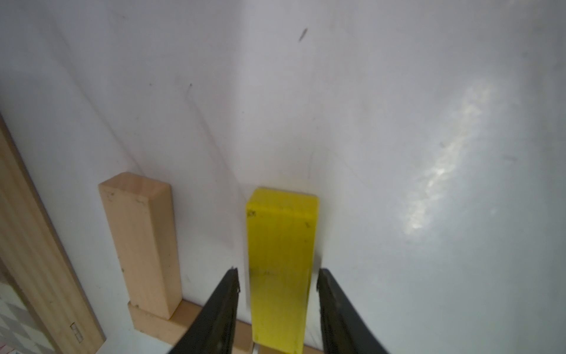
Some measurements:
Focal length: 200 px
1. Please state the horizontal and vertical adjustment that aligns the gripper's axis with the deep yellow block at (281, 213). (in mm) Positive means right and up.
(+2, +40)
